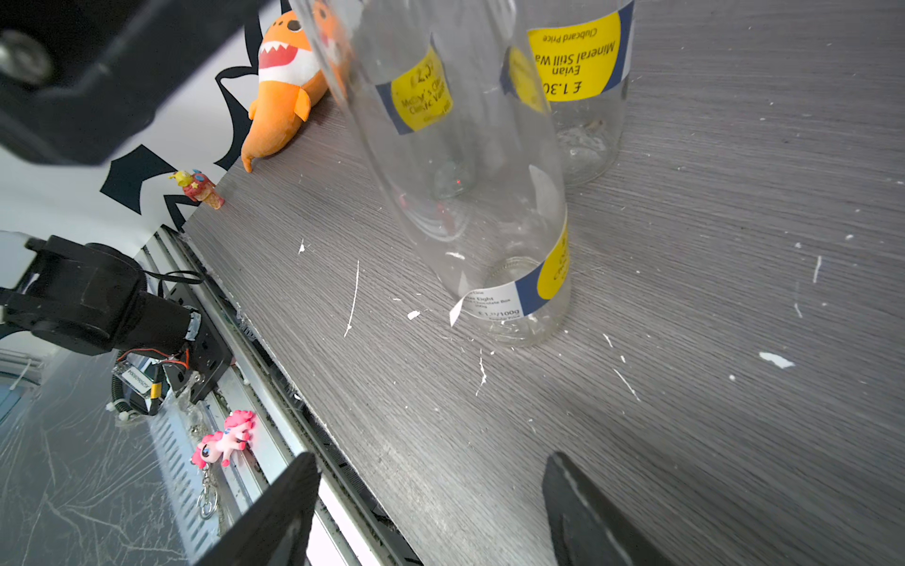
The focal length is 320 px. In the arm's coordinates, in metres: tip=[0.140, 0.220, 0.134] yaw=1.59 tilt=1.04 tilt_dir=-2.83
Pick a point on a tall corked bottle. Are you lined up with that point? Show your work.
Tall corked bottle: at (580, 32)
Spot straight below the gripper: (524, 472)
Offset right in the image ~ 0.073 m
Offset up in the image ~ 0.173 m
Image right, in the arm's axes = (cos(yaw), sin(yaw)) = (cos(1.59), sin(1.59)) = (-0.019, 1.000)
Image up, in the arm's axes = (-sin(yaw), cos(yaw)) = (-1.000, -0.019)
Move = offset right * image right + offset up * image up = 0.073 * (-0.019, 1.000) + 0.173 * (-1.000, -0.019) = (-0.174, 0.070) m
Target = tip + move = (0.140, 0.220) + (-0.174, 0.070) = (-0.034, 0.290) m
Distance to move = sqrt((-0.174)**2 + 0.070**2) = 0.188 m
Lined up (within 0.02 m)? 0.188 >= 0.02, so no
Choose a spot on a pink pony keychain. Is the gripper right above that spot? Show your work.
Pink pony keychain: at (218, 445)
Spot straight below the gripper: (524, 472)
Offset right in the image ~ -0.266 m
Offset up in the image ~ 0.018 m
Image right, in the arm's axes = (cos(yaw), sin(yaw)) = (cos(1.59), sin(1.59)) = (-0.019, 1.000)
Image up, in the arm's axes = (-sin(yaw), cos(yaw)) = (-1.000, -0.019)
Move = offset right * image right + offset up * image up = -0.266 * (-0.019, 1.000) + 0.018 * (-1.000, -0.019) = (-0.013, -0.266) m
Target = tip + move = (0.140, 0.220) + (-0.013, -0.266) = (0.127, -0.046) m
Distance to move = sqrt((-0.013)**2 + (-0.266)**2) = 0.266 m
Lined up (within 0.02 m)? 0.266 >= 0.02, so no
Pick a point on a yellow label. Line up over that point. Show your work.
Yellow label: at (554, 272)
Spot straight below the gripper: (524, 472)
Offset right in the image ~ 0.041 m
Offset up in the image ~ 0.079 m
Image right, in the arm's axes = (cos(yaw), sin(yaw)) = (cos(1.59), sin(1.59)) = (-0.019, 1.000)
Image up, in the arm's axes = (-sin(yaw), cos(yaw)) = (-1.000, -0.019)
Move = offset right * image right + offset up * image up = 0.041 * (-0.019, 1.000) + 0.079 * (-1.000, -0.019) = (-0.080, 0.039) m
Target = tip + move = (0.140, 0.220) + (-0.080, 0.039) = (0.060, 0.259) m
Distance to move = sqrt((-0.080)**2 + 0.039**2) = 0.089 m
Lined up before moving (within 0.02 m)? 0.089 >= 0.02, so no
